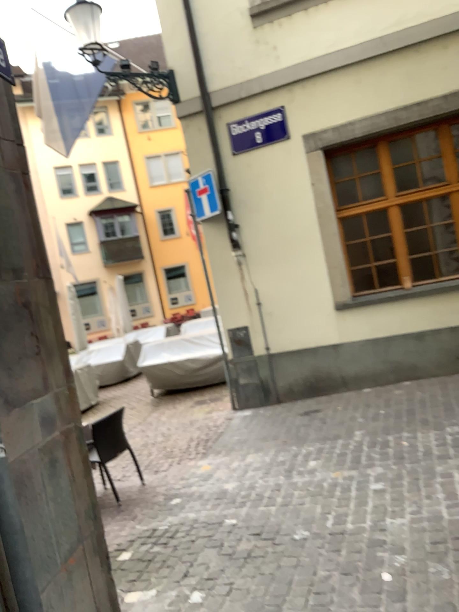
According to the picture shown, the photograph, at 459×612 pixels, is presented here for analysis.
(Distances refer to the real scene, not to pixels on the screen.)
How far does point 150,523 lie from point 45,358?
7.16 feet

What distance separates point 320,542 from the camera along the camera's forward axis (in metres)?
3.05

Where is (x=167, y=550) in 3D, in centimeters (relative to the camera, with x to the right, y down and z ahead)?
(-42, 164, 345)

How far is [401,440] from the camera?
4.44m

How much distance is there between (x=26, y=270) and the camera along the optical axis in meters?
2.35

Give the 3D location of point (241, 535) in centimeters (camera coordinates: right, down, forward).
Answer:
(7, 152, 338)

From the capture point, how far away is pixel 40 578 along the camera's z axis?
2027 millimetres

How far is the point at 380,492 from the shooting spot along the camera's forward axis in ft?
11.6

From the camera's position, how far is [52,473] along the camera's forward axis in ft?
7.41

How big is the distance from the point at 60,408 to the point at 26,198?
100 cm

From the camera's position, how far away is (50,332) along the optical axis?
2.45 meters

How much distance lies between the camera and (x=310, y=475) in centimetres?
414

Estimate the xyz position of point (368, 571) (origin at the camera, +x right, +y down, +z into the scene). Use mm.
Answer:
(710, 1377, 2658)

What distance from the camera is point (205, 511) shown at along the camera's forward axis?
3.93 metres
